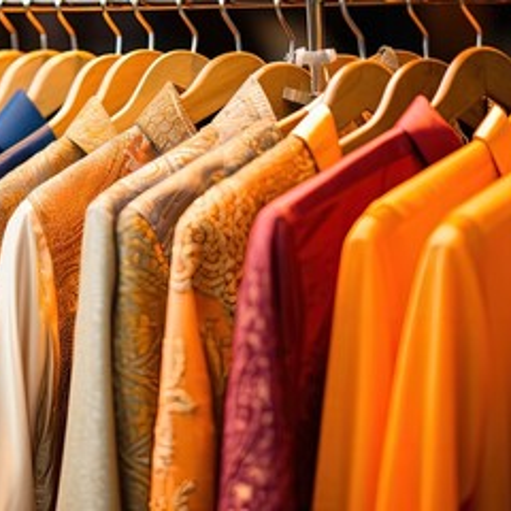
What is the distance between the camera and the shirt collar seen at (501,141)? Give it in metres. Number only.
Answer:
2.56
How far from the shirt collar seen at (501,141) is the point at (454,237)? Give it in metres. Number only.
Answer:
0.26
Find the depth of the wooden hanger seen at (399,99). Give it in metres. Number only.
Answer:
2.71
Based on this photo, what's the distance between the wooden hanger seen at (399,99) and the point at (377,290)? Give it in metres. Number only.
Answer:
0.38
